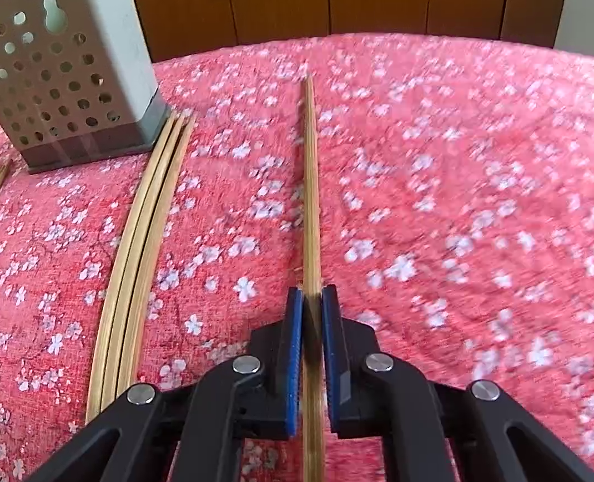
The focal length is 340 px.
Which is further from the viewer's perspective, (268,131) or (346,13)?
(346,13)

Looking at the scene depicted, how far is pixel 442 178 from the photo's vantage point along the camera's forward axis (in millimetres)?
164

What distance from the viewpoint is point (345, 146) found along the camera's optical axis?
0.18m

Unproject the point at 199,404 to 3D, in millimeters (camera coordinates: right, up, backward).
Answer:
(-21, -35, -65)

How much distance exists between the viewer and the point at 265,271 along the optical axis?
0.14 meters

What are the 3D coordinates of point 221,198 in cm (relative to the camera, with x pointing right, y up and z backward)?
(-3.8, 2.1, -16.7)

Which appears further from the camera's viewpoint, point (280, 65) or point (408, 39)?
point (408, 39)

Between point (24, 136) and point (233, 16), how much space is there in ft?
3.84

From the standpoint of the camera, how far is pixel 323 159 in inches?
7.02

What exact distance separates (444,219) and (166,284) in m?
0.13

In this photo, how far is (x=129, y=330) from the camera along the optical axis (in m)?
0.12

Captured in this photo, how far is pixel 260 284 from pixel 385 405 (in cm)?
8.0

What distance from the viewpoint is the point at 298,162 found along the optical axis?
179mm

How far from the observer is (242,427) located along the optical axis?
0.220 feet

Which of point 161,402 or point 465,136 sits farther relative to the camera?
point 465,136

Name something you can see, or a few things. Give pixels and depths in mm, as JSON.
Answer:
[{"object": "holder", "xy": [68, 72], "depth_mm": 148}]

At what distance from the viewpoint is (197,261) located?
0.15 meters

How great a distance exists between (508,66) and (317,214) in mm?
256
